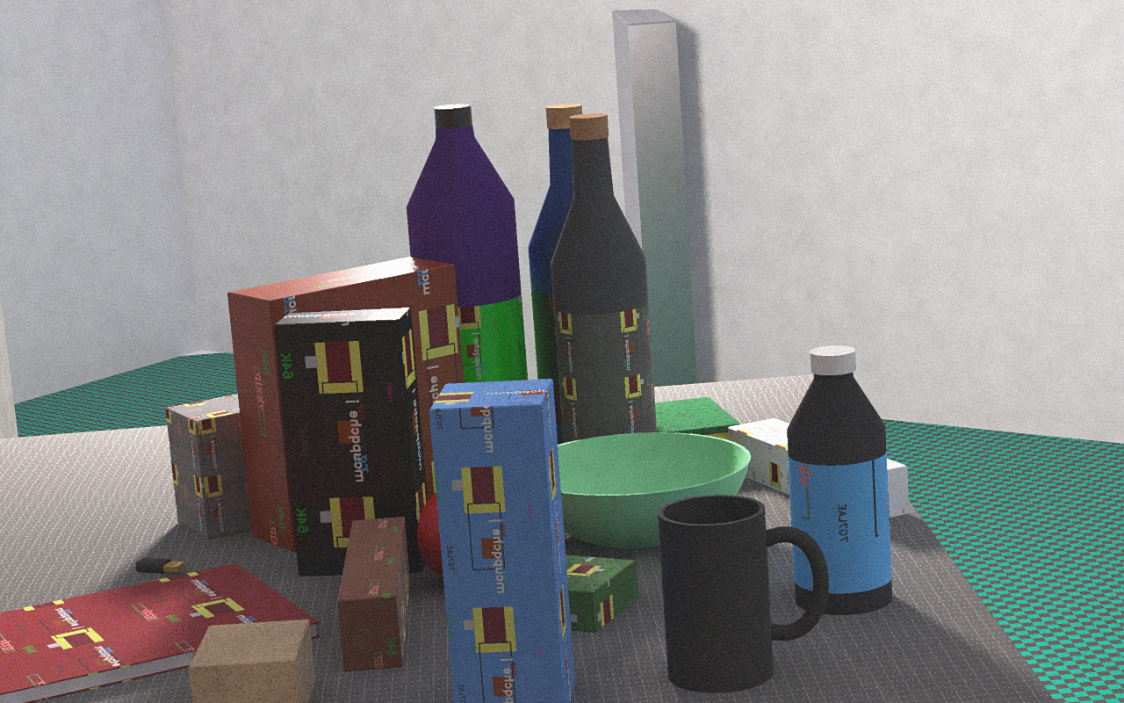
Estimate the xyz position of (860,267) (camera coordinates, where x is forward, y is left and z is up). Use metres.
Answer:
(4.865, -0.642, 0.181)

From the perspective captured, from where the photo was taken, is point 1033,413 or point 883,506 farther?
point 1033,413

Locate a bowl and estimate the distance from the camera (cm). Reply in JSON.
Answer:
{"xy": [640, 474], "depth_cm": 176.5}

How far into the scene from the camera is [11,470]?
2024 mm

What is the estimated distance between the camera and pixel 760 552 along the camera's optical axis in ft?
4.466

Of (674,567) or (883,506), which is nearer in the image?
(674,567)

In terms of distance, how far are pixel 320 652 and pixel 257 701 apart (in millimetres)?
134

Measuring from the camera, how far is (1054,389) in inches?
183.02

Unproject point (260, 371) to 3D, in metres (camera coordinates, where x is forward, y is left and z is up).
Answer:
(1.702, 0.227, -0.015)

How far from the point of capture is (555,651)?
1325 mm

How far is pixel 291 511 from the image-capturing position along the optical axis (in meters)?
1.707

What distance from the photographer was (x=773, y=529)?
4.506 ft

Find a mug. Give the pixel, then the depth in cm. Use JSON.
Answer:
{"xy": [726, 591], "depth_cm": 135.1}

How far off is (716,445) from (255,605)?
39.1cm

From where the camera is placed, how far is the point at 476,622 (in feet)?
4.350

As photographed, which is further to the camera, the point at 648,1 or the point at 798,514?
the point at 648,1

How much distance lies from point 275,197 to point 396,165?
1.439ft

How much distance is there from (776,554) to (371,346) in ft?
1.073

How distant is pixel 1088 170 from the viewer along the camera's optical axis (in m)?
4.502
